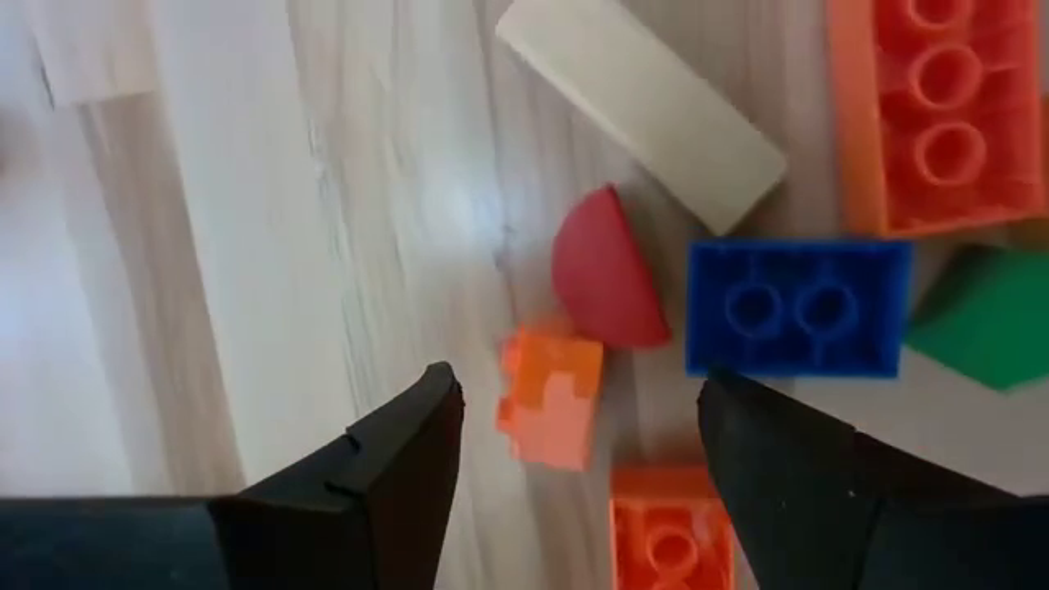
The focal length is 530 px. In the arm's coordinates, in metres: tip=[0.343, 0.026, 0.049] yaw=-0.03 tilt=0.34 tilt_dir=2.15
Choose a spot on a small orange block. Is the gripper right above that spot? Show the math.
Small orange block: at (549, 407)
Spot straight below the gripper: (583, 380)
Error right in the picture ≈ -0.008 m
Error up in the picture ≈ -0.006 m
Picture right, in the arm's axes = (cos(yaw), sin(yaw)) = (cos(-0.03), sin(-0.03)) = (1.000, -0.030)
Picture up, in the arm's axes = (-sin(yaw), cos(yaw)) = (0.030, 1.000)
Move = error right × picture right + error up × picture up = -0.008 × (1.000, -0.030) + (-0.006) × (0.030, 1.000) = (-0.008, -0.006) m
Goal = tip + move = (0.343, 0.026) + (-0.008, -0.006) = (0.335, 0.020) m
Length of the move = √((-0.008)² + (-0.006)²) = 0.010 m
Lined up (within 0.02 m)? 0.010 < 0.02, so yes
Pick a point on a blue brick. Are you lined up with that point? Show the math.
Blue brick: at (799, 307)
Spot straight below the gripper: (583, 380)
Error right in the picture ≈ 0.048 m
Error up in the picture ≈ 0.016 m
Picture right, in the arm's axes = (cos(yaw), sin(yaw)) = (cos(-0.03), sin(-0.03)) = (1.000, -0.030)
Picture up, in the arm's axes = (-sin(yaw), cos(yaw)) = (0.030, 1.000)
Move = error right × picture right + error up × picture up = 0.048 × (1.000, -0.030) + 0.016 × (0.030, 1.000) = (0.048, 0.015) m
Goal = tip + move = (0.343, 0.026) + (0.048, 0.015) = (0.391, 0.041) m
Length of the move = √(0.048² + 0.015²) = 0.050 m
Lined up (within 0.02 m)? 0.050 ≥ 0.02, so no
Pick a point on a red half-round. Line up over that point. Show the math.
Red half-round: at (605, 271)
Spot straight below the gripper: (583, 380)
Error right in the picture ≈ 0.004 m
Error up in the picture ≈ 0.025 m
Picture right, in the arm's axes = (cos(yaw), sin(yaw)) = (cos(-0.03), sin(-0.03)) = (1.000, -0.030)
Picture up, in the arm's axes = (-sin(yaw), cos(yaw)) = (0.030, 1.000)
Move = error right × picture right + error up × picture up = 0.004 × (1.000, -0.030) + 0.025 × (0.030, 1.000) = (0.005, 0.025) m
Goal = tip + move = (0.343, 0.026) + (0.005, 0.025) = (0.348, 0.051) m
Length of the move = √(0.005² + 0.025²) = 0.025 m
Lined up before moving (within 0.02 m)? 0.025 ≥ 0.02, so no
